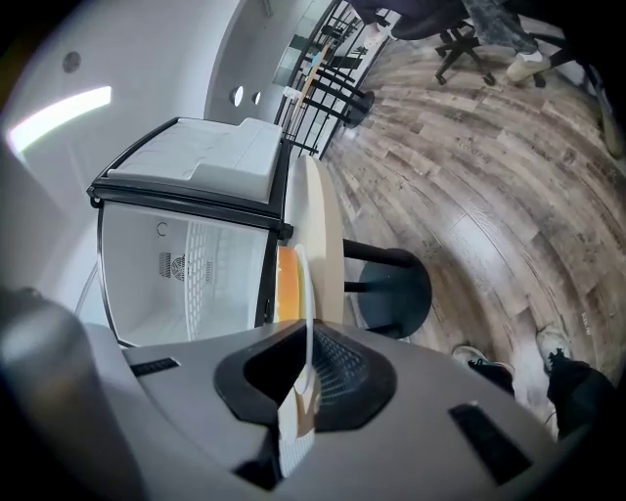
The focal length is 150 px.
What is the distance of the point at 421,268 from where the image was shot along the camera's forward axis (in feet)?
2.21

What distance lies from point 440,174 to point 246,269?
104.2 centimetres

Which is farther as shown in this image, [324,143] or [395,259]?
[324,143]

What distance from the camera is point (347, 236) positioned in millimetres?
1327

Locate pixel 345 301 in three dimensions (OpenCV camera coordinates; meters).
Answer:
(0.291, 0.448, 1.220)

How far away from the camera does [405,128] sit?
0.78 meters

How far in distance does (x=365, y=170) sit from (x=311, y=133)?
151.8cm

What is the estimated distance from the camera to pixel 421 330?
0.61m

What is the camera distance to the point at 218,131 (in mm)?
331

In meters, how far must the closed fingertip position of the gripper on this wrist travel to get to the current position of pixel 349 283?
0.96

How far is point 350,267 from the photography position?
1216 millimetres

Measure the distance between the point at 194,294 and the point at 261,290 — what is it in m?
0.23

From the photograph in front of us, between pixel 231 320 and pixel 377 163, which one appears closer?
pixel 231 320

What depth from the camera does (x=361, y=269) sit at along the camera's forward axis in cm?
110.1

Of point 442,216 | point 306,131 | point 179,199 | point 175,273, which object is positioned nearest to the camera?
point 179,199

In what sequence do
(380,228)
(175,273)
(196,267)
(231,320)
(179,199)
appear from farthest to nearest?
(380,228) → (231,320) → (175,273) → (196,267) → (179,199)

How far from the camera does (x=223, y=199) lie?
9.14 inches

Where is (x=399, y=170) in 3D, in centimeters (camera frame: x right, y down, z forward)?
(59.9, -54.2, 85.6)

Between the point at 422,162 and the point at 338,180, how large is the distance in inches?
39.55

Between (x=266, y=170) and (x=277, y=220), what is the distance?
0.309ft

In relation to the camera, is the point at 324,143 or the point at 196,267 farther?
the point at 324,143

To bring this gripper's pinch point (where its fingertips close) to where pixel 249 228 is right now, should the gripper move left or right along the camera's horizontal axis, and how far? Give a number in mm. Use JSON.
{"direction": "left", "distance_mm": 121}

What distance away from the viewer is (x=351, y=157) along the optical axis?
4.641 ft

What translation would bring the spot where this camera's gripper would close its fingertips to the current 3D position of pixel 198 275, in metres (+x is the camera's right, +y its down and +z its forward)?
(-0.327, 0.022, 0.262)

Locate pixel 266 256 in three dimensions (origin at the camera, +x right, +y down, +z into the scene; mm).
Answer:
(-98, 15, 311)

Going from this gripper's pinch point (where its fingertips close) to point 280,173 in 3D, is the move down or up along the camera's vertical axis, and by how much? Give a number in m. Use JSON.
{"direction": "up", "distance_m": 0.239}

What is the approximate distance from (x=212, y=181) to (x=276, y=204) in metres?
0.12
